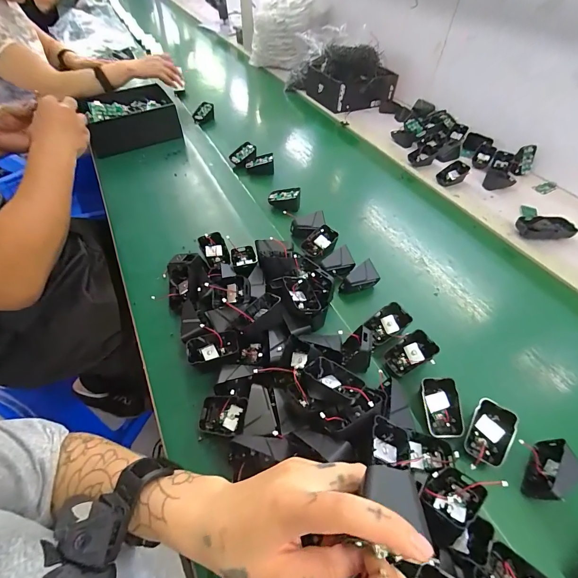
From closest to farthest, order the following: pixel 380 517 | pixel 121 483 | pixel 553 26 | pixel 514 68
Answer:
pixel 380 517, pixel 121 483, pixel 553 26, pixel 514 68

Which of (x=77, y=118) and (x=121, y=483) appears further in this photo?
(x=77, y=118)

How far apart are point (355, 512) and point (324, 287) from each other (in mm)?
362

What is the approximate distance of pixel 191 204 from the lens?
73.3cm

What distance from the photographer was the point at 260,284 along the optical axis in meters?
0.52

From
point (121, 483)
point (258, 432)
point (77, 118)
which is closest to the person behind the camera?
point (121, 483)

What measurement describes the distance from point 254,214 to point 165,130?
0.39m

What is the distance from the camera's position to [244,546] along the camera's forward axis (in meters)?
0.20

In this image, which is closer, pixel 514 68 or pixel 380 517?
pixel 380 517

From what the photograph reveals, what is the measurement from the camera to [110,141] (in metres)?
0.85

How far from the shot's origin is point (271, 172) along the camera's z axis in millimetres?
810

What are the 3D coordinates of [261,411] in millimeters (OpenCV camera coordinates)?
(-32, 144, 382)

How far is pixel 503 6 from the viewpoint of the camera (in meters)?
0.80

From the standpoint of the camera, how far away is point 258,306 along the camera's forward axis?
47.8 cm

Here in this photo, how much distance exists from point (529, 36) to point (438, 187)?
406 millimetres

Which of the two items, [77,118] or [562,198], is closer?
[77,118]

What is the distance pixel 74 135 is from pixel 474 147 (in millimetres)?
942

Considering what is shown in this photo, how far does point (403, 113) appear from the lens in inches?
40.75

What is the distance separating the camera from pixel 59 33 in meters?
1.49

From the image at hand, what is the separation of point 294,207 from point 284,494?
1.971 feet

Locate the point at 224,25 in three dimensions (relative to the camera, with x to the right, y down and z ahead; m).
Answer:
(-0.398, -1.628, 2.006)

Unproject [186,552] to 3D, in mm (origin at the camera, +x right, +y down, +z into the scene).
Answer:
(-71, 184, 227)

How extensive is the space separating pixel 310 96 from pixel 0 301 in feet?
3.66
